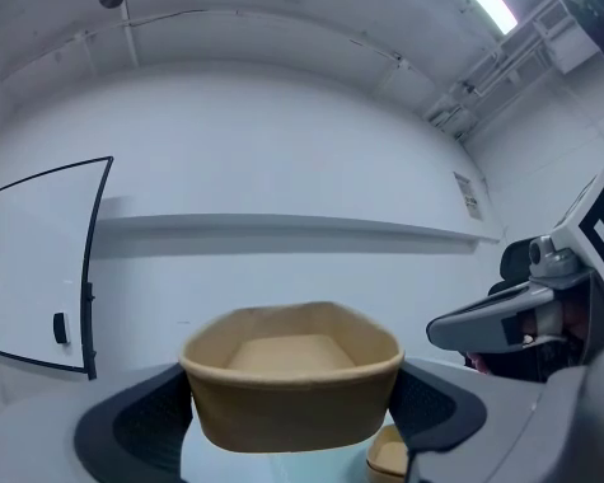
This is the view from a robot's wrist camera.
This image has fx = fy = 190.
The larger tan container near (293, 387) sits 4.8 cm from the camera.
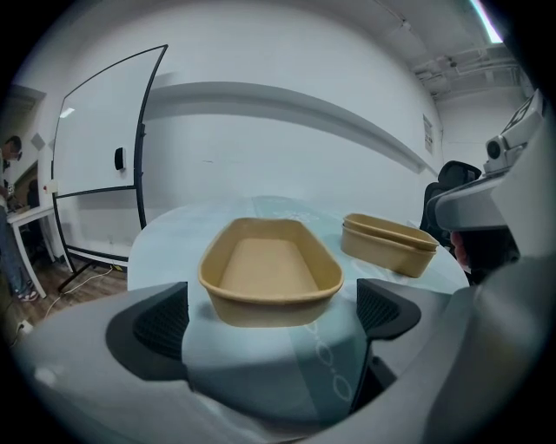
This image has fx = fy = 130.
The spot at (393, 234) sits 15.2 cm from the camera.
